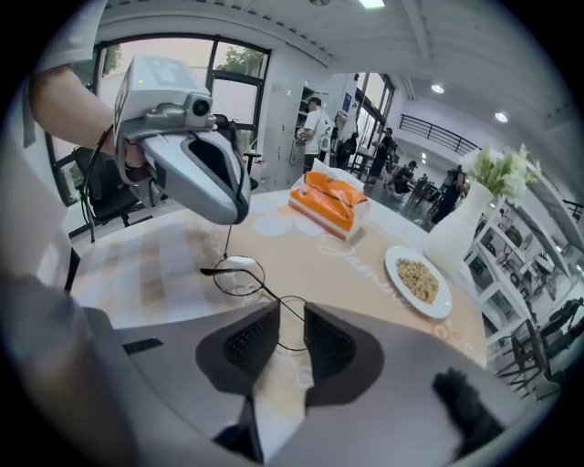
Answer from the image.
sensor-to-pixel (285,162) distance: 2.176 metres
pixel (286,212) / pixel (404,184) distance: 4.312 metres
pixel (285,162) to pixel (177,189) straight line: 2.410 metres
